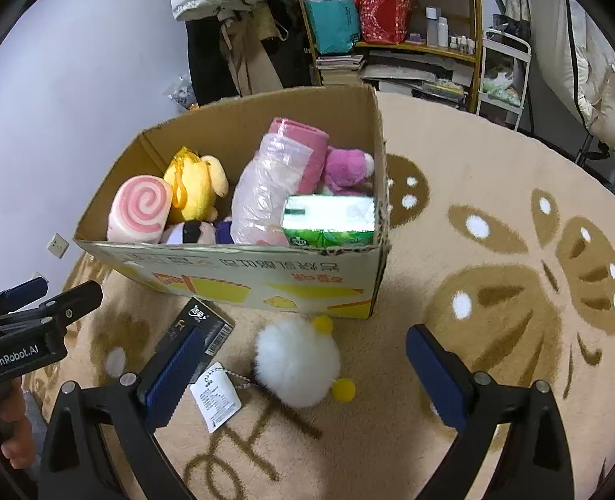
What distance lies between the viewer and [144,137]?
8.16 inches

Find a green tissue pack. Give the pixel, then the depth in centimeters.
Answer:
[330,222], 13.5 centimeters

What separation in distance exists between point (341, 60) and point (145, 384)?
110.4 centimetres

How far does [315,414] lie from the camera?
5.83 inches

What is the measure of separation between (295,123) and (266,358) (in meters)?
0.156

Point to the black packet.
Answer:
[205,334]

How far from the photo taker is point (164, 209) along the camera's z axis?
19.0 centimetres

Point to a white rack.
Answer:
(503, 77)

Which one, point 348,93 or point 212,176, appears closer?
point 348,93

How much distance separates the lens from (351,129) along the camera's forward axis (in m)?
0.185

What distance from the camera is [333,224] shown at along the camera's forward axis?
0.134 meters

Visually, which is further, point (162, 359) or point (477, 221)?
point (477, 221)

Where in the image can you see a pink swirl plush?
[141,210]

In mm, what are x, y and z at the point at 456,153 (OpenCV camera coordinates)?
(188, -123, 258)

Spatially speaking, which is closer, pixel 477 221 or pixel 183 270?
pixel 183 270

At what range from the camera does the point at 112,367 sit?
0.603 feet

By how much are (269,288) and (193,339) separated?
0.194 feet

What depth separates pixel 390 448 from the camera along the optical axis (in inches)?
4.89

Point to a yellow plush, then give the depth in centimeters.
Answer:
(193, 186), 20.2 centimeters

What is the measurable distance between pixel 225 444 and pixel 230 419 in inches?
0.90

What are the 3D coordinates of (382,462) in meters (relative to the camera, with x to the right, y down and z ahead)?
(0.053, 0.147, 0.119)

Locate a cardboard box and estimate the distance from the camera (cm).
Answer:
(265, 276), 12.5 cm

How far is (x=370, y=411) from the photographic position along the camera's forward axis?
143 mm
